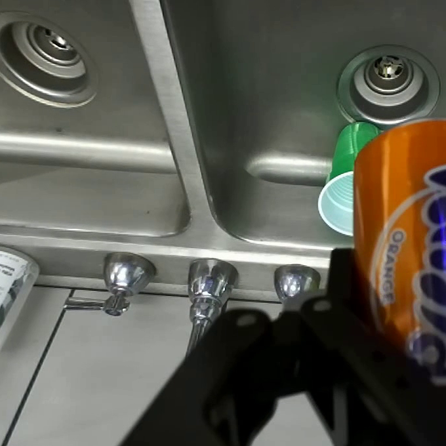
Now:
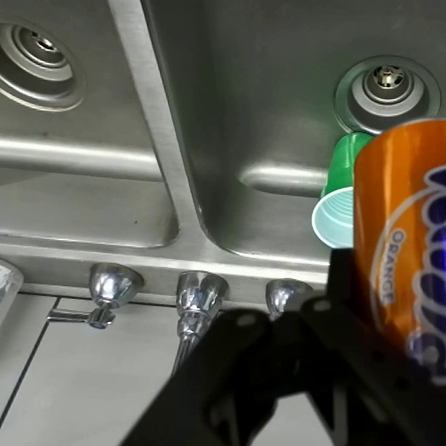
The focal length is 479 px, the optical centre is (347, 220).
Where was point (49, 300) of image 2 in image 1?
[64, 291]
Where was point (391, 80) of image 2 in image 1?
[392, 71]
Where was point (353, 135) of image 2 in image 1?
[356, 124]
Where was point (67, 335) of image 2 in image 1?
[83, 323]
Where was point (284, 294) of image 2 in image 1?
[292, 279]
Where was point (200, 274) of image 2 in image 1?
[210, 261]
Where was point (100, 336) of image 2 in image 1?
[115, 323]
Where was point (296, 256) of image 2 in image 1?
[303, 242]
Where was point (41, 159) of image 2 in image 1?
[55, 154]
